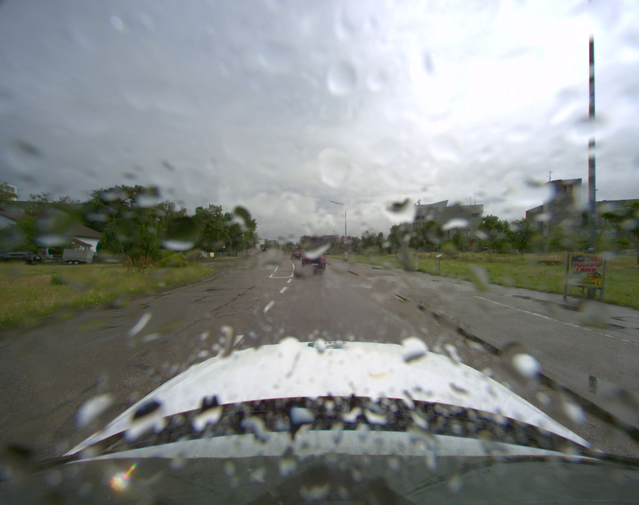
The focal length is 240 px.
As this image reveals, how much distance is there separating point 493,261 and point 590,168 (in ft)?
80.5

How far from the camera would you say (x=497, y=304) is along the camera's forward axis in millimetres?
5870

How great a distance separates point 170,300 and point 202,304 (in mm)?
1764

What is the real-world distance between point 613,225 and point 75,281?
1271 inches

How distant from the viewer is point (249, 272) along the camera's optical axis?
18.3 metres

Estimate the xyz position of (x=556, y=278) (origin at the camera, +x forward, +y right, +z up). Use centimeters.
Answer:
(738, 717, -83)

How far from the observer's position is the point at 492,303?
5.91m

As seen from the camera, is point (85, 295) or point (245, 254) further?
point (245, 254)

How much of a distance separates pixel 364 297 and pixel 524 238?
43.9 metres

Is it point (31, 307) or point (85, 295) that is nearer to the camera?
point (31, 307)

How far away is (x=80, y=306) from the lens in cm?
670

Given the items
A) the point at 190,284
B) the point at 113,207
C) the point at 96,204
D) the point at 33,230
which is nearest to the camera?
the point at 190,284

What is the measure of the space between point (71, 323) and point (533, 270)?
67.2 ft

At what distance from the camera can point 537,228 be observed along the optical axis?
3727 centimetres

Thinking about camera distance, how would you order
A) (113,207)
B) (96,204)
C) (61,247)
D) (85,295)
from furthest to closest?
(113,207)
(96,204)
(61,247)
(85,295)

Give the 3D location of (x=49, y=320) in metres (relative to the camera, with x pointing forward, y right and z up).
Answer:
(5.80, -6.65, -1.66)

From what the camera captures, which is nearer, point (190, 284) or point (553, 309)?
point (553, 309)

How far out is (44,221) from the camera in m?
35.1

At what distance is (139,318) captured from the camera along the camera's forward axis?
226 inches

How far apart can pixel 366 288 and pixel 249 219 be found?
72.4 meters

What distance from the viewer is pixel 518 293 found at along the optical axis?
7.23 metres

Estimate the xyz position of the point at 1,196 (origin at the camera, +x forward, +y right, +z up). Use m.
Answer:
(55.48, -74.77, 12.49)

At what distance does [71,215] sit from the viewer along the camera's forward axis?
219 feet
